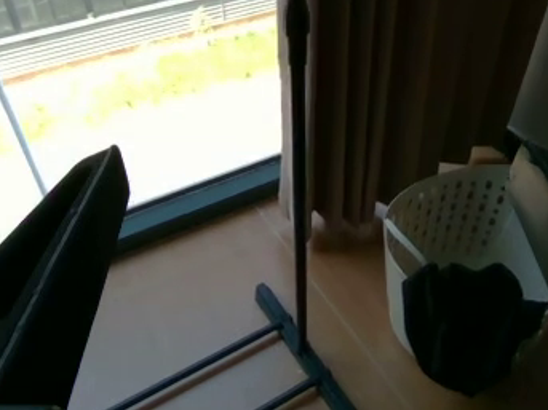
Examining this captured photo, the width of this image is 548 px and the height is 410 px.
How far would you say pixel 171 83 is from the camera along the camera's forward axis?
1.300 m

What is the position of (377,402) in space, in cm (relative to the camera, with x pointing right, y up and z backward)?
(22.8, -43.3, -115.1)

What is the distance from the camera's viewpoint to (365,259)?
4.698ft

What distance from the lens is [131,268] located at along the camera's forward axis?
140.4 centimetres

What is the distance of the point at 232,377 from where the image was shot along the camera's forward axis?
119.9cm

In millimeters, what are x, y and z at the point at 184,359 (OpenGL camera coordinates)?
(-205, -358, -1226)

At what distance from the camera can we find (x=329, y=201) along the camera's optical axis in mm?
1402

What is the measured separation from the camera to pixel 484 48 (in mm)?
1422

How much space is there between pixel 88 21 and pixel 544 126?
1323mm

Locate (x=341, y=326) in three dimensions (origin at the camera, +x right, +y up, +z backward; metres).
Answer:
(0.165, -0.295, -1.283)

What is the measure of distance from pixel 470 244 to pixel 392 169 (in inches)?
11.34

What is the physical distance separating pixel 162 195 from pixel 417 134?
727 millimetres

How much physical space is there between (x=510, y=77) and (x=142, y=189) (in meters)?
1.141

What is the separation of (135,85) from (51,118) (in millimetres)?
206

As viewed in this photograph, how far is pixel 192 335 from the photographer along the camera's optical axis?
1.269 metres

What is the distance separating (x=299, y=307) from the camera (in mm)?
1092

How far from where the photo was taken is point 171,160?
1.448m

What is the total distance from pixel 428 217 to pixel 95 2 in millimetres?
892

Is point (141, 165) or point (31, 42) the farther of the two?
point (141, 165)
